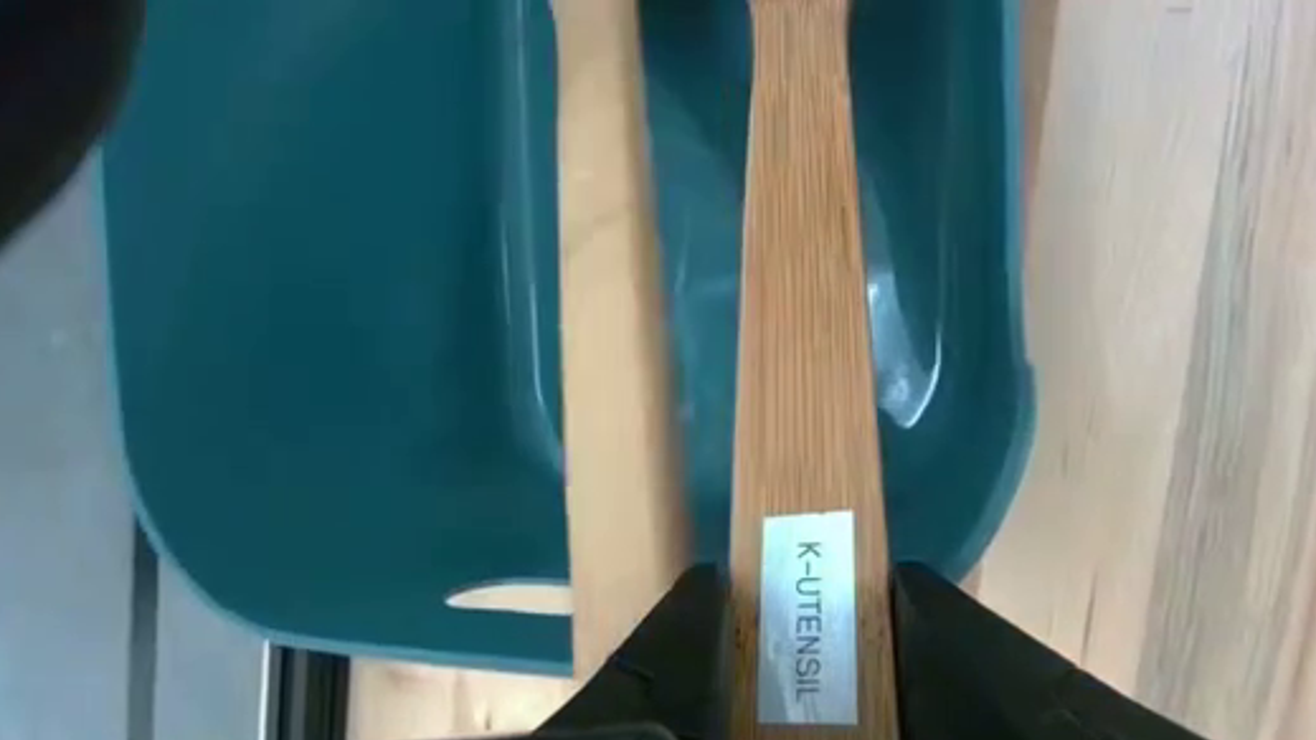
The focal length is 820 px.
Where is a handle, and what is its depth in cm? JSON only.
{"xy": [622, 447], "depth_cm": 14.2}
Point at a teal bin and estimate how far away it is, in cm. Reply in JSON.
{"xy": [335, 163], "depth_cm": 22.3}
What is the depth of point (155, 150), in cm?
18.1
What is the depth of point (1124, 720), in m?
0.07
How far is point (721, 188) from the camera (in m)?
0.25
